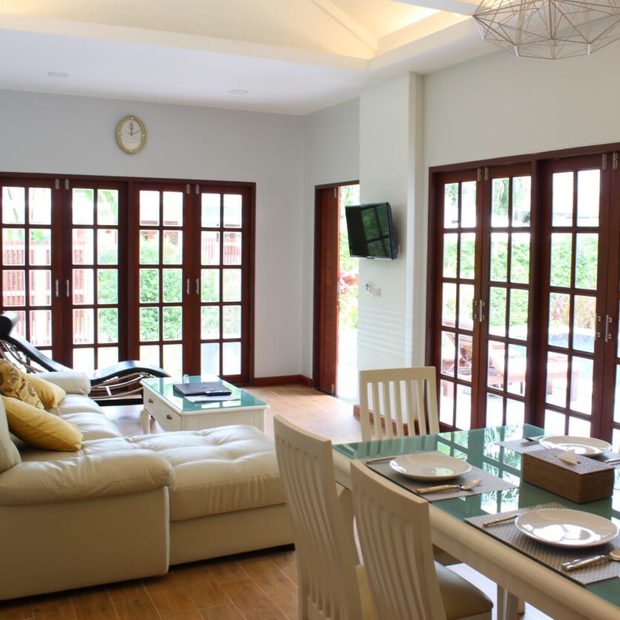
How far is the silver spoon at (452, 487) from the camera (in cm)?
222.8
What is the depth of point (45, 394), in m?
4.422
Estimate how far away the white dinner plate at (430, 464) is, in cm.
239.5
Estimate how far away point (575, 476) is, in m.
2.189
